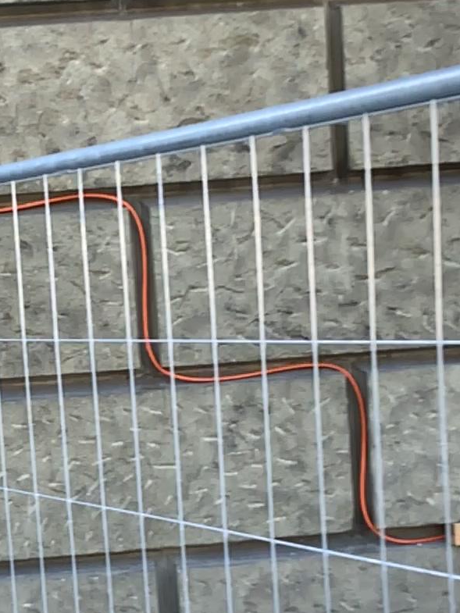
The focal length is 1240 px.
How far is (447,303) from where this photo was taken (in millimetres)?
3456

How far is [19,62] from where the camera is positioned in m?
3.36

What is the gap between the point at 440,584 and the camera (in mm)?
3551

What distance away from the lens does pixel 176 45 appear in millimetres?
3408

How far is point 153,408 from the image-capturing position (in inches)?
132

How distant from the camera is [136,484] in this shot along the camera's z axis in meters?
3.36

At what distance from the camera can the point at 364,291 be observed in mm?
1961

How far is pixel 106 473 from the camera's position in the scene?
3.37m

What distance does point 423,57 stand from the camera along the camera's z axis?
3.56m

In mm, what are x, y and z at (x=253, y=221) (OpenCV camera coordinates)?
(37, -135, 1993)

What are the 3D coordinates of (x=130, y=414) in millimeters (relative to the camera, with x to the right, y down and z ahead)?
(-270, 294, 3341)
